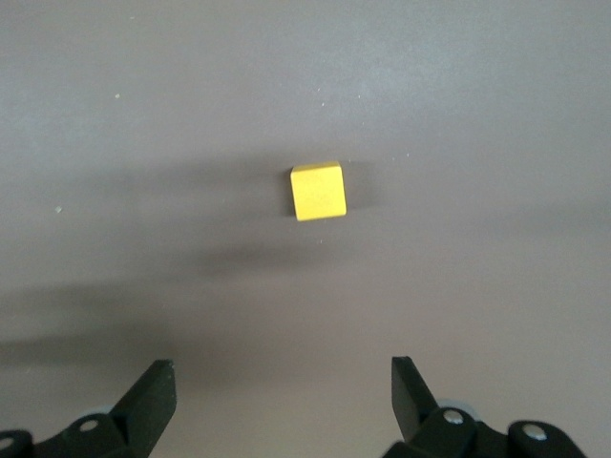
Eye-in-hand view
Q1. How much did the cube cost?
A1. I can't tell the cube's price from a photo.

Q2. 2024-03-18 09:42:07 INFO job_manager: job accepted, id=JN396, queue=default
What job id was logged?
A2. The logged job id is JN396.

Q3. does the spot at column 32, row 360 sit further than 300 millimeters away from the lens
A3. yep

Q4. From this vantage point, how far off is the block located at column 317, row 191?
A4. The block located at column 317, row 191 sits about 370 millimeters away.

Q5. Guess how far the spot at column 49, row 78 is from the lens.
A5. Looks like 384 millimeters.

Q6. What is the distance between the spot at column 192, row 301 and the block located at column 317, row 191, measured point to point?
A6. Approximately 215 millimeters.

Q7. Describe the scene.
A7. A single yellow cube sits on a plain grey surface, with soft shadows around it. Two black gripper fingers reach in from the bottom left and bottom right. The rest of the surface is empty apart from a few tiny specks.

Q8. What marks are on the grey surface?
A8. Scattered tiny pale specks

